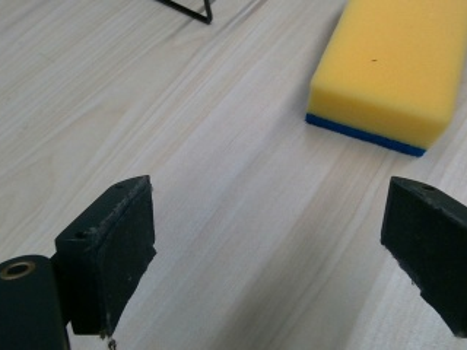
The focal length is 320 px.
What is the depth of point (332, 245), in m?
0.160
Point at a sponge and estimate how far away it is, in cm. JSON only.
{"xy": [386, 80], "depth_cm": 16.0}
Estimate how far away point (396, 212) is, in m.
0.091
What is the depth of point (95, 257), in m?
0.065
